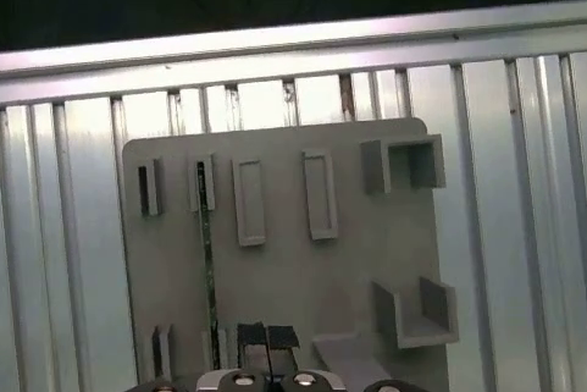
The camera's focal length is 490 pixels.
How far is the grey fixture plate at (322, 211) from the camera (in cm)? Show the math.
Physical size ≈ 20.9 cm
Edge pixels: (129, 278), (437, 254)
Size in the image = √((437 − 129)² + (278 − 254)²) = 309 px
Distance = focal length × physical size / size in the image = 490 × 20.9 / 309 = 33.1 cm
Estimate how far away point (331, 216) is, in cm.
31.4
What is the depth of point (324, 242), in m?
0.33
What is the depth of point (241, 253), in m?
0.32
